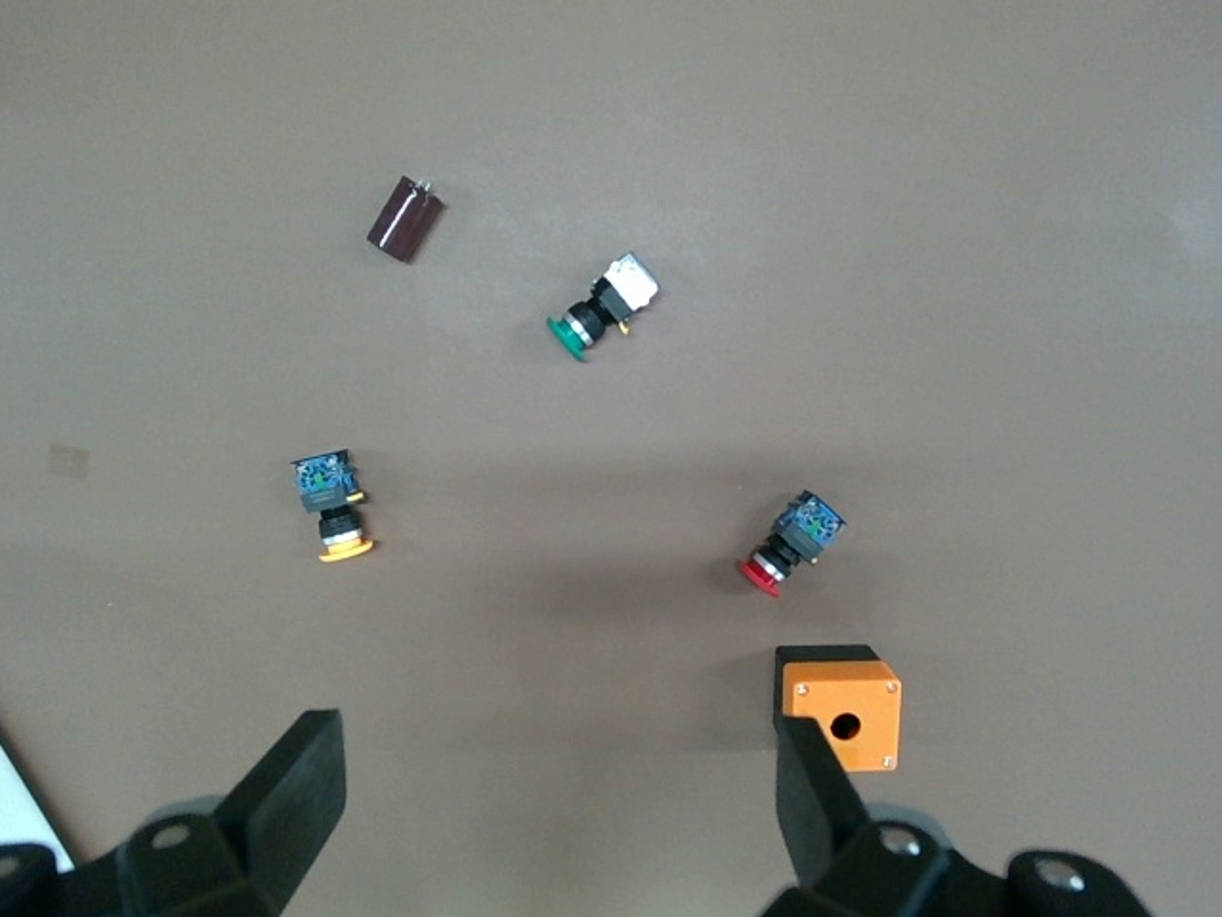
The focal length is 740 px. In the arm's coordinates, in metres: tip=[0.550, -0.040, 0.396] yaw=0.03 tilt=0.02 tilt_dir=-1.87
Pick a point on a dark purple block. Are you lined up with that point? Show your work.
Dark purple block: pixel (405, 220)
Going straight down, the gripper lands at: (600, 468)
Offset right in the picture ≈ -0.132 m
Offset up in the picture ≈ 0.177 m
Picture right, in the arm's axes = (cos(yaw), sin(yaw)) = (cos(0.03), sin(0.03)) = (1.000, 0.030)
Picture up, in the arm's axes = (-sin(yaw), cos(yaw)) = (-0.030, 1.000)
Move = offset right · picture right + offset up · picture up = -0.132 · (1.000, 0.030) + 0.177 · (-0.030, 1.000) = (-0.137, 0.173) m
New position = tip + move = (0.550, -0.040) + (-0.137, 0.173) = (0.413, 0.133) m
Length of the move = √((-0.137)² + 0.173²) = 0.221 m
Lined up (within 0.02 m)? 0.221 ≥ 0.02, so no
